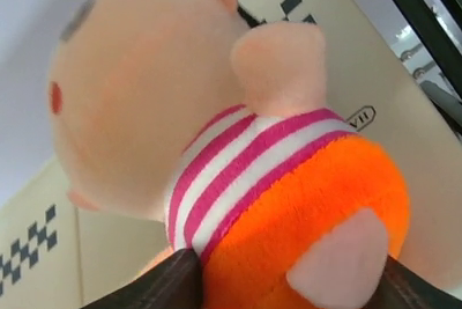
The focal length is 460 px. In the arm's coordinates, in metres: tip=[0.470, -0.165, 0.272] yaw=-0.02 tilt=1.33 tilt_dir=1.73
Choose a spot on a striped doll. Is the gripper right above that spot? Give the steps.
Striped doll: pixel (261, 184)
Where the gripper would land: (272, 252)
Gap right in the image: about 0.017 m, ignoring height (the point only appears left of the landing spot because of the viewpoint)
Gap up in the image: about 0.010 m
Image right, in the arm's axes = (cos(yaw), sin(yaw)) = (cos(-0.02), sin(-0.02)) = (1.000, -0.020)
Image up, in the arm's axes = (-sin(yaw), cos(yaw)) = (0.020, 1.000)
Move = gap right * image right + gap up * image up = 0.017 * (1.000, -0.020) + 0.010 * (0.020, 1.000) = (0.017, 0.010) m
Target = tip + move = (0.470, -0.165) + (0.017, 0.010) = (0.487, -0.155) m
Length of the move = sqrt(0.017^2 + 0.010^2) = 0.01972 m
Lined up (within 0.02 m)? 0.01972 < 0.02, so yes
